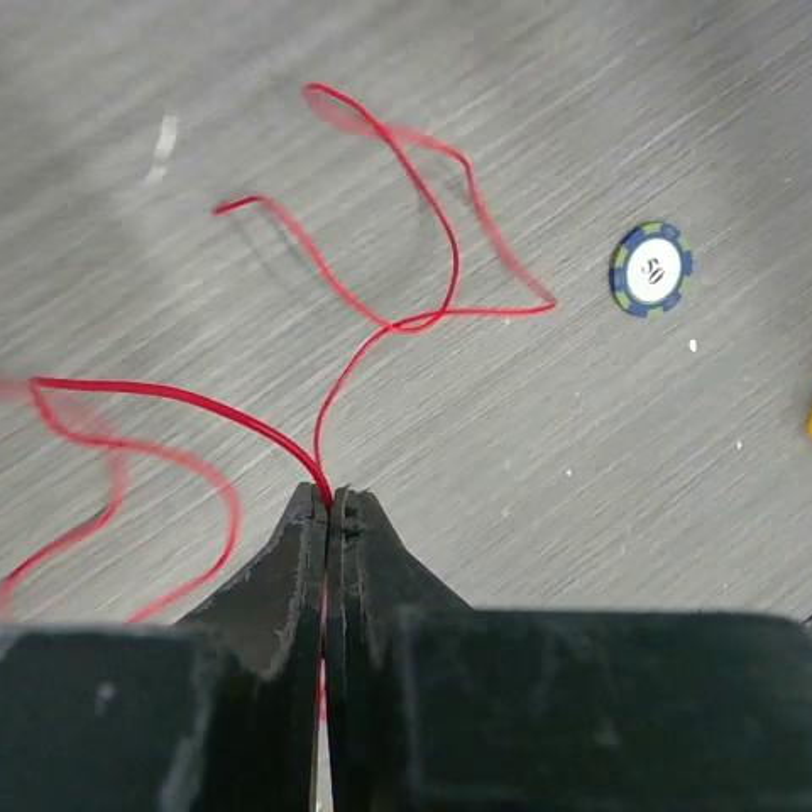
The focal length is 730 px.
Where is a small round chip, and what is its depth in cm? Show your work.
Pixel: (653, 252)
Endpoints: (651, 222), (651, 317)
Span in pixels = 317 - 222 = 95 px
Real span: about 4.0 cm
Depth = focal length * real span / span in pixels = 730 * 4.0 / 95 = 30.7 cm
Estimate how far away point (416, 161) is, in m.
0.270
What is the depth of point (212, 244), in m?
0.257
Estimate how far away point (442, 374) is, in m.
0.297
